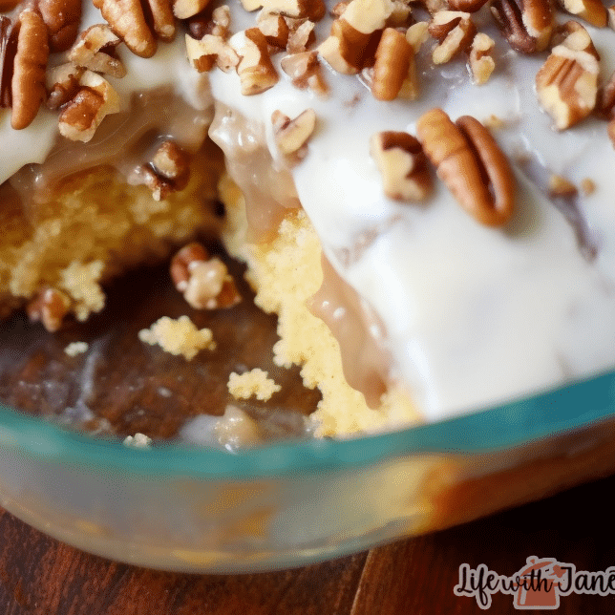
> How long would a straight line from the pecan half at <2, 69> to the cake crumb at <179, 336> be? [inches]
3.1 in
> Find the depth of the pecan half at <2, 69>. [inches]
13.8 in
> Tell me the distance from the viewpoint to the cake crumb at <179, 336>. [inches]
14.9 in
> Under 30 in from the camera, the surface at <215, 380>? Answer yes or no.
yes
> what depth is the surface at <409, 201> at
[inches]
12.9 in
